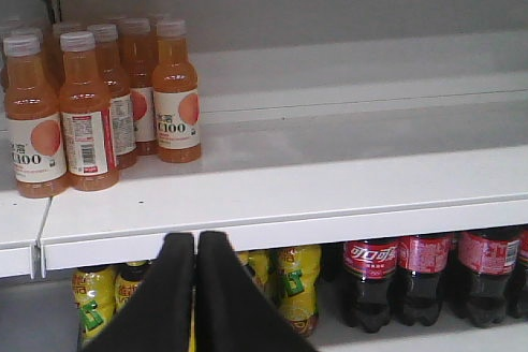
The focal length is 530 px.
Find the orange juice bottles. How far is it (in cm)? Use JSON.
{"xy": [91, 112], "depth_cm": 65.0}
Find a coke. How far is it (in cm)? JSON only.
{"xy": [371, 267], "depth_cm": 79.8}
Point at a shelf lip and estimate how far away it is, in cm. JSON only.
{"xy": [283, 220], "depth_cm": 60.1}
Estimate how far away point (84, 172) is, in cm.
67.4
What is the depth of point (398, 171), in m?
0.706
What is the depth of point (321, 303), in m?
0.906
